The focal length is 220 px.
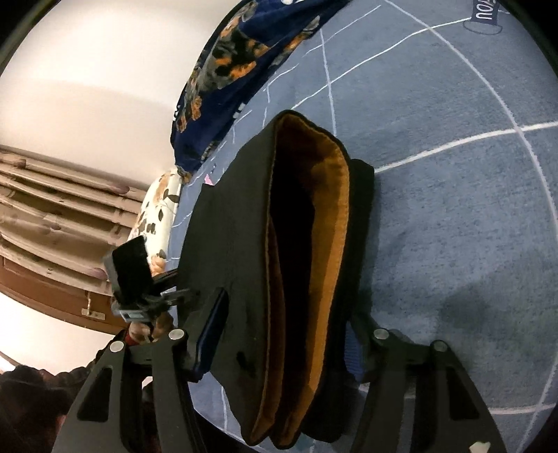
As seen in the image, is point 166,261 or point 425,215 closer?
point 425,215

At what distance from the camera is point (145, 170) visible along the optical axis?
102.8 centimetres

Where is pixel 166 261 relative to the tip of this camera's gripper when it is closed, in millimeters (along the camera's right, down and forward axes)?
(-464, 70, 680)

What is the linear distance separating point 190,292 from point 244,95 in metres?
0.389

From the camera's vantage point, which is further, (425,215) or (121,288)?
(121,288)

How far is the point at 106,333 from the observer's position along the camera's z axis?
93.8 centimetres

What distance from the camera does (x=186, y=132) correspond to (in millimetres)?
522

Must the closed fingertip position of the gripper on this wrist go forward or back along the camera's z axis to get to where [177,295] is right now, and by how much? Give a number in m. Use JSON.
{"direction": "forward", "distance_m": 0.120}

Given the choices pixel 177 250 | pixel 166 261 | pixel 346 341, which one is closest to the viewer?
pixel 346 341

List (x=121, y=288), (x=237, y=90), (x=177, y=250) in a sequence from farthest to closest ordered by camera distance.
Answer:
(x=177, y=250) → (x=237, y=90) → (x=121, y=288)

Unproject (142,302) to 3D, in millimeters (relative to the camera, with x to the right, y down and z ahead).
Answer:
(-192, 95, 252)

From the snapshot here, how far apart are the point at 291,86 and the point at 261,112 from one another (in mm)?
73

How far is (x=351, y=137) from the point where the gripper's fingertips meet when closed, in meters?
0.123

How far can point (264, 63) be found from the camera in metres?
0.305

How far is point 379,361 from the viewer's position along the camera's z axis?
0.063 m

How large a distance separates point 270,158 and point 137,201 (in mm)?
1387

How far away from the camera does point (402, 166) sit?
10.3 cm

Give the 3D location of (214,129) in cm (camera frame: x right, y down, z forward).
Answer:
(-15.5, -26.4, 47.0)

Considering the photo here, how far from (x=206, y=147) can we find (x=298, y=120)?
0.520m

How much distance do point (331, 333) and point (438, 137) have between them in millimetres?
120

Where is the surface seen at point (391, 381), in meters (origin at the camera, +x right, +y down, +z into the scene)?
(0.036, 0.046, 0.049)

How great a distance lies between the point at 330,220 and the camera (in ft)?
0.355

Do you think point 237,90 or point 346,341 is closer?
point 346,341

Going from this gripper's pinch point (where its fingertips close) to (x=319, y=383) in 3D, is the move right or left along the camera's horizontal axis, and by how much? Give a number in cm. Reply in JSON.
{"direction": "right", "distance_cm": 2.0}

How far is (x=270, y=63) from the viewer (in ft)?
1.010

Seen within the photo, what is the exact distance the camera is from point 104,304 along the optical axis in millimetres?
996

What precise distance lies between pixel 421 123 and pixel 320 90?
0.136 meters
